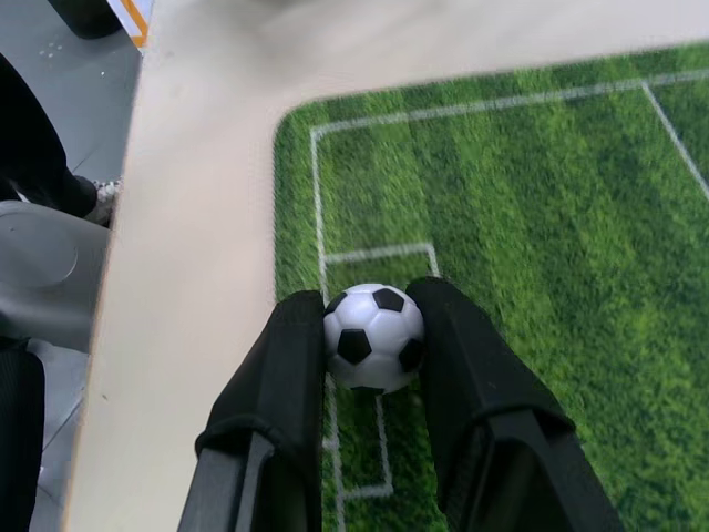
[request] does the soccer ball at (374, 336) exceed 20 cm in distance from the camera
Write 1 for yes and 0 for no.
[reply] 0
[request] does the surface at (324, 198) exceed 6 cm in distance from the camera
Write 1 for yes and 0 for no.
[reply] 1
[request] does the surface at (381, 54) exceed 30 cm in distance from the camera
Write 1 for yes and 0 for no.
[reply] 0
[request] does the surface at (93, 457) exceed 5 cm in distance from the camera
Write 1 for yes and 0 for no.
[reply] 1
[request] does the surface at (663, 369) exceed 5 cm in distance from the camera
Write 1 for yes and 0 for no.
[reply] 1
